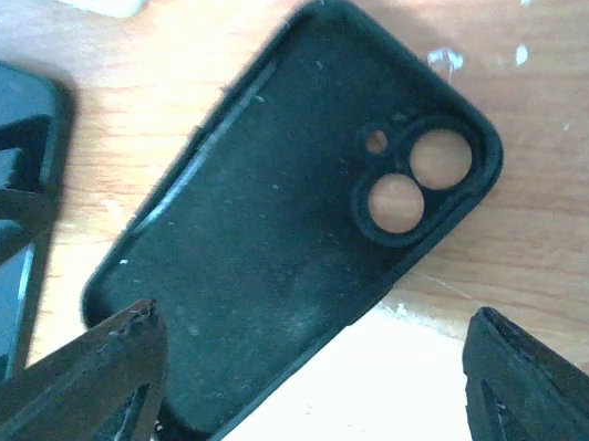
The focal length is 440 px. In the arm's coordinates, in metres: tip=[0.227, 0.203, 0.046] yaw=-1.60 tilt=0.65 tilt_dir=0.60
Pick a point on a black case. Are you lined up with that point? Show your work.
Black case: pixel (257, 247)
Going straight down, the gripper lands at: (367, 286)
Offset right in the picture ≈ -0.037 m
Offset up in the picture ≈ 0.009 m
Picture right, in the arm's axes = (cos(yaw), sin(yaw)) = (cos(-1.60), sin(-1.60)) = (-0.029, -1.000)
Picture up, in the arm's axes = (-sin(yaw), cos(yaw)) = (1.000, -0.029)
Move = offset right × picture right + offset up × picture up = -0.037 × (-0.029, -1.000) + 0.009 × (1.000, -0.029) = (0.010, 0.037) m
Target = tip + move = (0.227, 0.203) + (0.010, 0.037) = (0.237, 0.240) m
Distance to move = √(0.010² + 0.037²) = 0.038 m
Lined up (within 0.02 m)? 0.038 ≥ 0.02, so no
